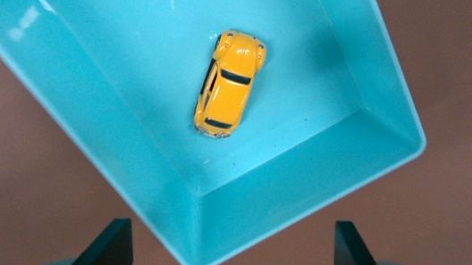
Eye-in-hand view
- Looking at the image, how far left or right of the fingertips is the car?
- Left: 17 millimeters.
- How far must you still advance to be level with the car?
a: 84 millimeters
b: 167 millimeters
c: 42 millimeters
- b: 167 millimeters
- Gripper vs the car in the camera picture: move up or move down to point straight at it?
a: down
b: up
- b: up
